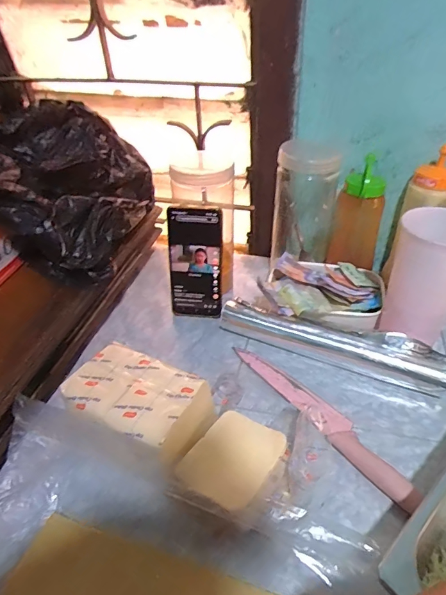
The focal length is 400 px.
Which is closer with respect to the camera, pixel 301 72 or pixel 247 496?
pixel 247 496

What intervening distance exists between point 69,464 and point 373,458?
1.038 ft

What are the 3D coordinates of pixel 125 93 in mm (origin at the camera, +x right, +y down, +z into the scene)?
(-177, -375, 746)

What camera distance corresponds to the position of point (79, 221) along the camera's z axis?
541 mm

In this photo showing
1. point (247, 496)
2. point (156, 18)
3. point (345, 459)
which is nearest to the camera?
point (247, 496)

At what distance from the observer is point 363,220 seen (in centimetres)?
60.0

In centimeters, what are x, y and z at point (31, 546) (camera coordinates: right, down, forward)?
(-17.2, 22.6, 36.4)

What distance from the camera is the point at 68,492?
40.0 centimetres

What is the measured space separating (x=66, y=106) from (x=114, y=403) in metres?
0.430

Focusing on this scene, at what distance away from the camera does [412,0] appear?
0.474m

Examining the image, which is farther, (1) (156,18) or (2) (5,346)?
(1) (156,18)

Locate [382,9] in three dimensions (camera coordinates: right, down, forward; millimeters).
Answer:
(195, -352, 487)

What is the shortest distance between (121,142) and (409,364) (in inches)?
21.18

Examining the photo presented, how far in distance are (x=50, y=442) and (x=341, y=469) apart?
300 millimetres

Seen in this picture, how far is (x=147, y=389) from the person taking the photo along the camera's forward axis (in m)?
0.416

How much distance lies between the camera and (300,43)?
1.747 ft

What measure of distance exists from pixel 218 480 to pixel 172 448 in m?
0.056

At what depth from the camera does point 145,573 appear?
1.126 ft

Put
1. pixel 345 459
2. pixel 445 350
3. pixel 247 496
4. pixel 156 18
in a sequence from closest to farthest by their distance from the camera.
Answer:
1. pixel 247 496
2. pixel 345 459
3. pixel 445 350
4. pixel 156 18

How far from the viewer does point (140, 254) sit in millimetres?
699

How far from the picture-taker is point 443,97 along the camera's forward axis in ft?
1.730

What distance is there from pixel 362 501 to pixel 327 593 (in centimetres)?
9.4
